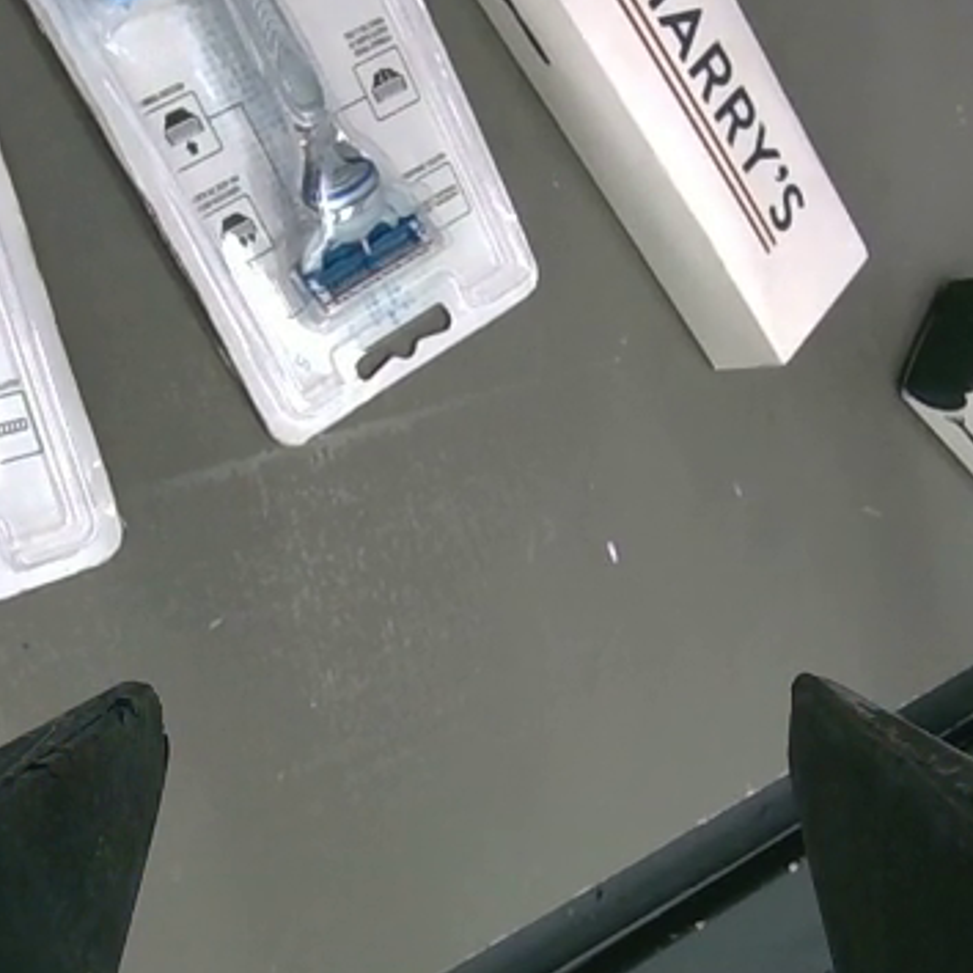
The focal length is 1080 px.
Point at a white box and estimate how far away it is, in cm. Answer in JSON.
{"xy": [611, 4], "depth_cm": 30.4}
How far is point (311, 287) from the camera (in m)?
0.295
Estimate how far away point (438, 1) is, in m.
0.312
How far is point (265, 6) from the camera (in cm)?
26.9
